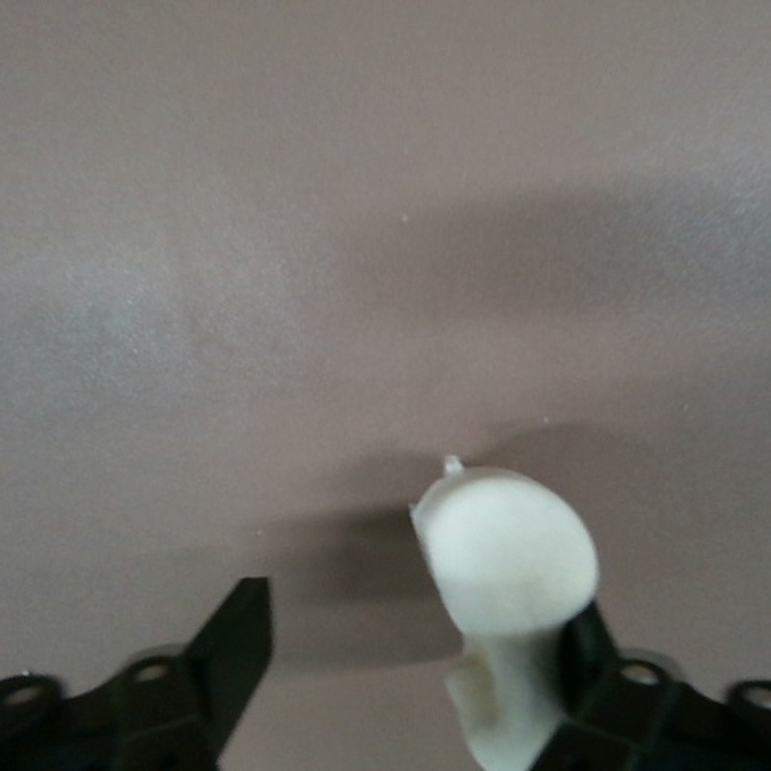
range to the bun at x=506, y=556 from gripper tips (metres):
0.05
